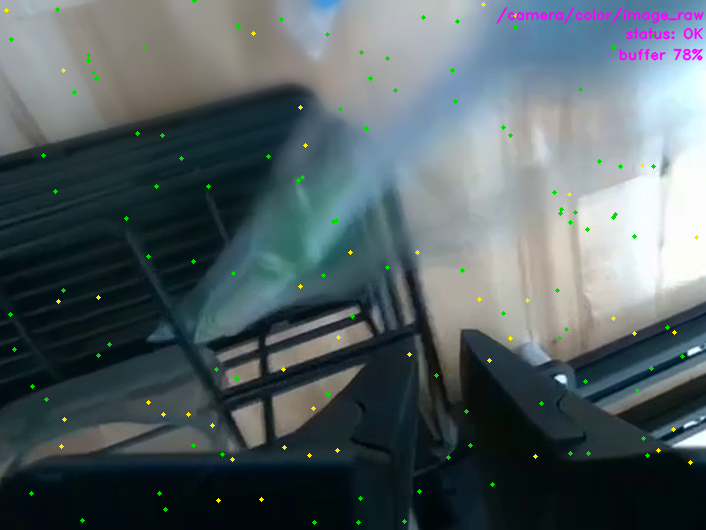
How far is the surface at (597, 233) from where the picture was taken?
21.1 centimeters.
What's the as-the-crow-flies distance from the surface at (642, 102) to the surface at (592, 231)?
5.9 centimeters.
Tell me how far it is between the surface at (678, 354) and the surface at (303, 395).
19.2 centimeters.
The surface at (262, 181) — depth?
16.7 centimeters.
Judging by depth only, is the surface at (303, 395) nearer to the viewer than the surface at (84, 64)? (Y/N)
N.
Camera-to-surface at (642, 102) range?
18.9 centimeters.
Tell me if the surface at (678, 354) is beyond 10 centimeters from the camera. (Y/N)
Y.
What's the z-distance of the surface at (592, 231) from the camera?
21.0 centimeters.
